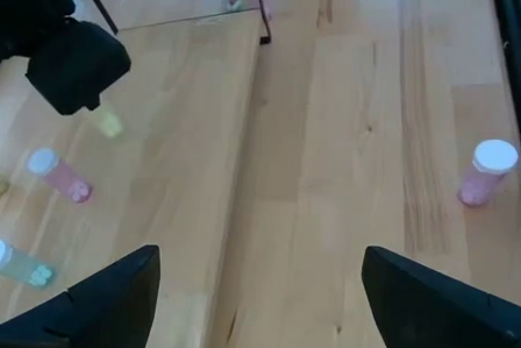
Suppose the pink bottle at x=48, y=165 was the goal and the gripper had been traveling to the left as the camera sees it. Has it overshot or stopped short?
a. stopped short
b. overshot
a
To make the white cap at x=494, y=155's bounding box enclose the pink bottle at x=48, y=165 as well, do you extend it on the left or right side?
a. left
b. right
a
